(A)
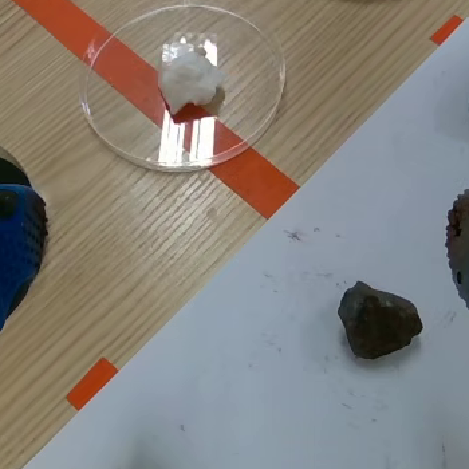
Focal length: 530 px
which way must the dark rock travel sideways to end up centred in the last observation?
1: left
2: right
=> 1: left
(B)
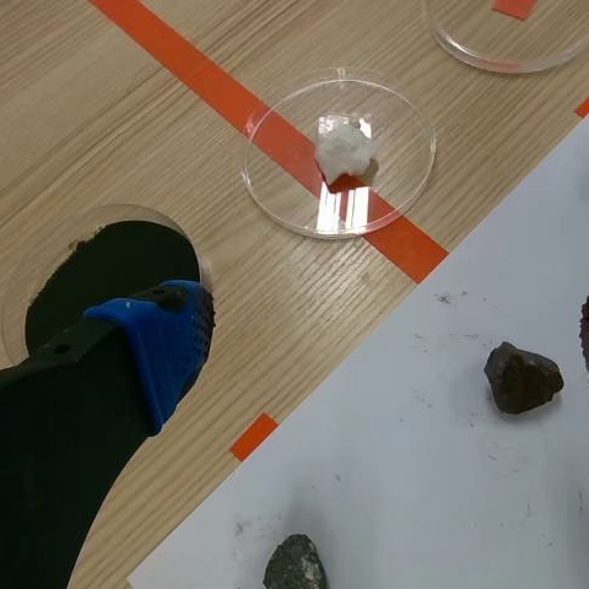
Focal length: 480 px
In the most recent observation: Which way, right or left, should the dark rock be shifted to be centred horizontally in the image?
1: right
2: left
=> 2: left
